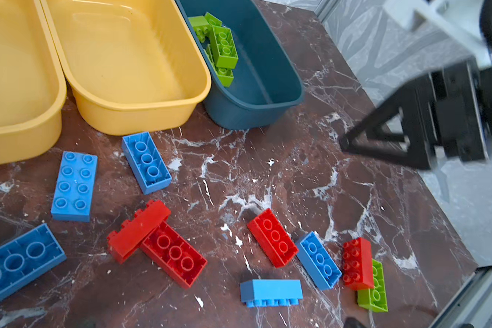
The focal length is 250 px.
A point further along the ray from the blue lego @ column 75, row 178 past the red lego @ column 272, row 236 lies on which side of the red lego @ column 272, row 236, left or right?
right
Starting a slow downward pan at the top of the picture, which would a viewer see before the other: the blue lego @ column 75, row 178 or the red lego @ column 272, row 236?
the blue lego
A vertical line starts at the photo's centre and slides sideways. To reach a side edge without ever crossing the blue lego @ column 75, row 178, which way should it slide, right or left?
right
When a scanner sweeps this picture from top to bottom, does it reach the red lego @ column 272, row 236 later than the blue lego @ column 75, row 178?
yes
